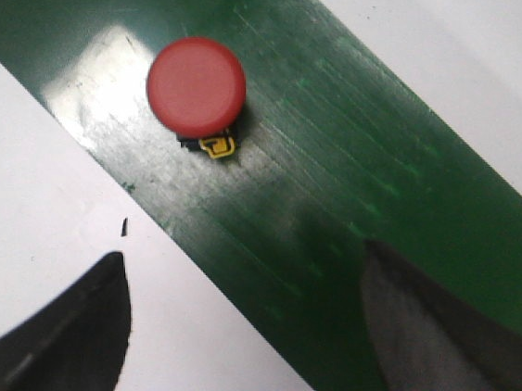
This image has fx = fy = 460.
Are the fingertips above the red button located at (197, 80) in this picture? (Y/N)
N

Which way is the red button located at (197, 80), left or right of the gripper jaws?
left

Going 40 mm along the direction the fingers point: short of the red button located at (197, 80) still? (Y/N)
Y

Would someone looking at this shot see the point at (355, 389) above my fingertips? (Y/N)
N

